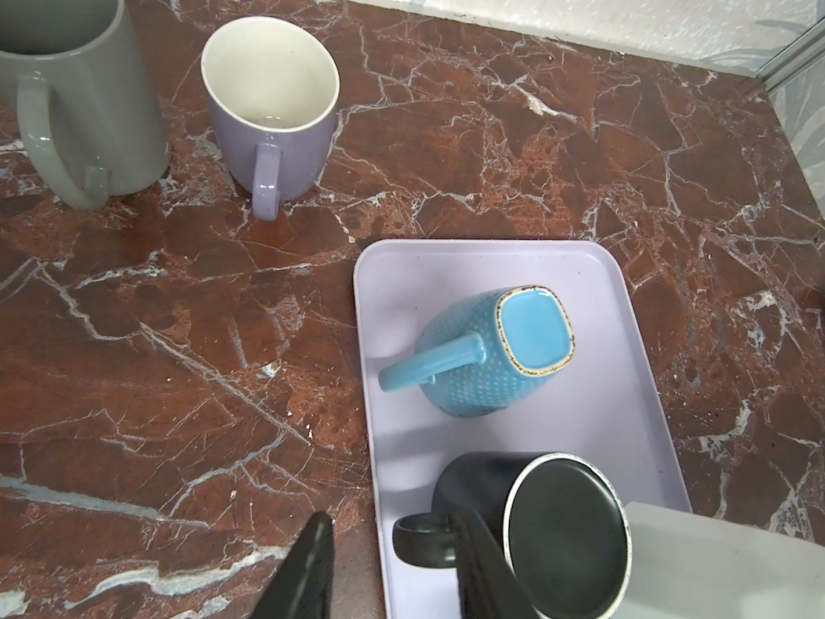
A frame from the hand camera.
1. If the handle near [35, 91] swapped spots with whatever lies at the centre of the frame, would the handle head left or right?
right
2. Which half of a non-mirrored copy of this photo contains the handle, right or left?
left
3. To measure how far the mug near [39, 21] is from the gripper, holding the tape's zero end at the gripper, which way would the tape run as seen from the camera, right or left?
left
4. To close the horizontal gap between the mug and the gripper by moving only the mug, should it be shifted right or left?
right
